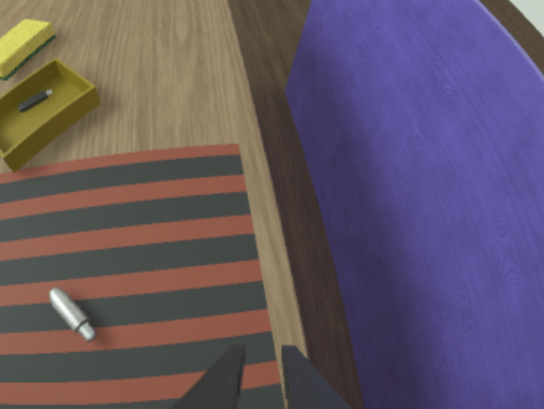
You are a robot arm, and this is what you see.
The depth of the tray seen at 19,123 exceeds that of the plug seen at 72,314 by 8.8 centimeters.
The range from the camera to the sponge seen at 15,49 is 33.0 centimeters.
Between pixel 24,167 and pixel 449,207, the greater distance from the camera belongs to pixel 449,207.
Of pixel 247,119 and pixel 323,210, the camera is farther from pixel 323,210.
